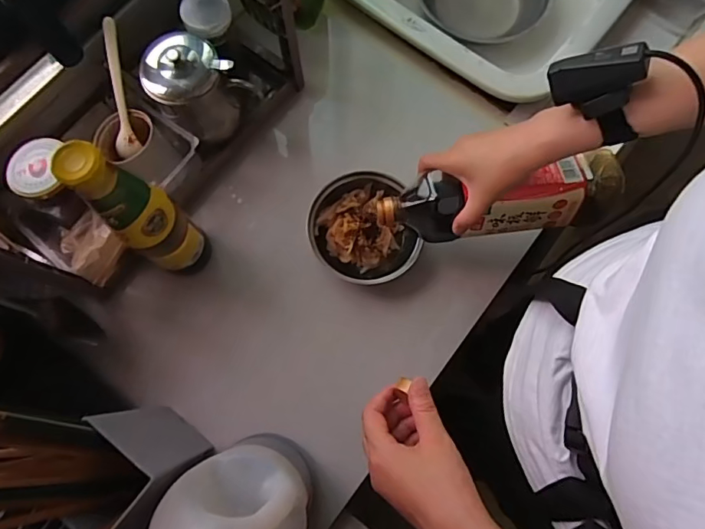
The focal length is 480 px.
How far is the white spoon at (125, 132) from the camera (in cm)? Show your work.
Opposite edges: (103, 19), (132, 155)
Actual size across the view ≈ 16.4 cm
Size in pixels = sqrt((132 - 103)^2 + (155 - 19)^2) = 139 px
Depth = focal length * actual size / size in pixels = 480 * 16.4 / 139 = 56.6 cm
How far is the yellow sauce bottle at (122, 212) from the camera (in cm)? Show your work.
Opposite edges: (65, 142), (199, 268)
Actual size across the view ≈ 19.1 cm
Size in pixels = sqrt((199 - 65)^2 + (268 - 142)^2) = 184 px
Depth = focal length * actual size / size in pixels = 480 * 19.1 / 184 = 49.8 cm
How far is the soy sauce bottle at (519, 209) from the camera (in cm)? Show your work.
Opposite edges: (375, 214), (624, 182)
Actual size across the view ≈ 28.1 cm
Size in pixels = sqrt((624 - 375)^2 + (214 - 182)^2) = 251 px
Depth = focal length * actual size / size in pixels = 480 * 28.1 / 251 = 53.7 cm
